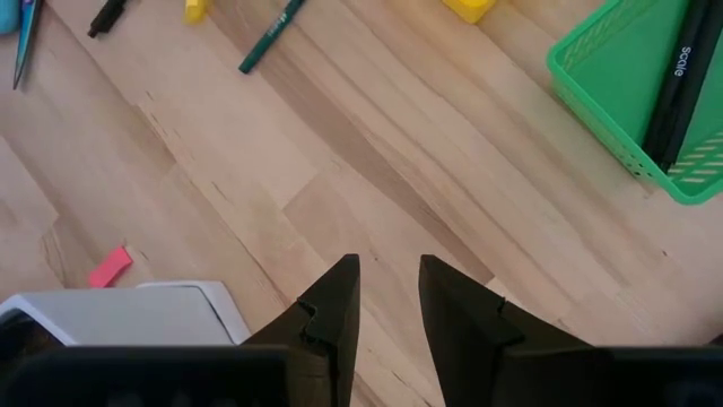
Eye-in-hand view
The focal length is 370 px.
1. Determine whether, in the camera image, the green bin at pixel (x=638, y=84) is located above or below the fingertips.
Above.
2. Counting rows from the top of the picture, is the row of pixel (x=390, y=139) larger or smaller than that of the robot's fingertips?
Smaller.
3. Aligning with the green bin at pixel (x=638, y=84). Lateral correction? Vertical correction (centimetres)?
Right: 17.7 cm; up: 4.6 cm.
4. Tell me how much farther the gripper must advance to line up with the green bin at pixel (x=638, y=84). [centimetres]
16.0 cm.
